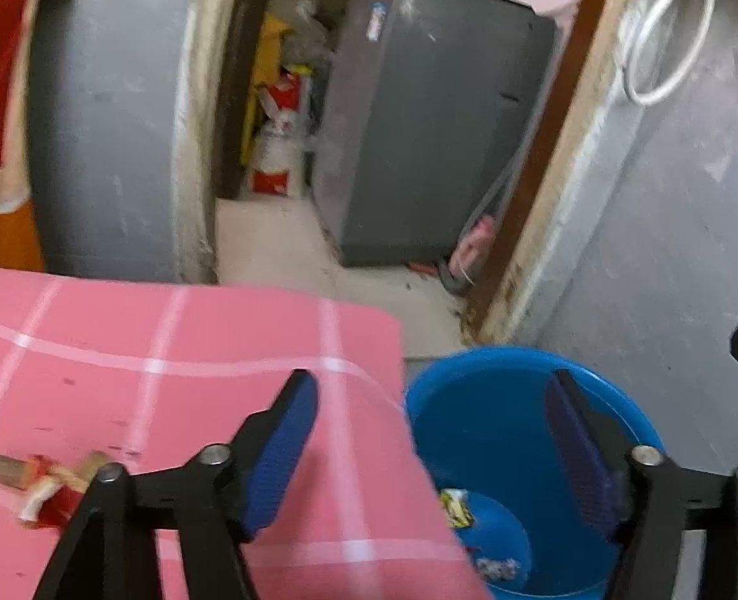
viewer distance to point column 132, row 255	61.2 cm
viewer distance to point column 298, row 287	109.0 cm
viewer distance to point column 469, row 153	103.1 cm
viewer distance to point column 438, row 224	116.6 cm
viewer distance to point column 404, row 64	83.1 cm
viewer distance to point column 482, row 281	100.1 cm
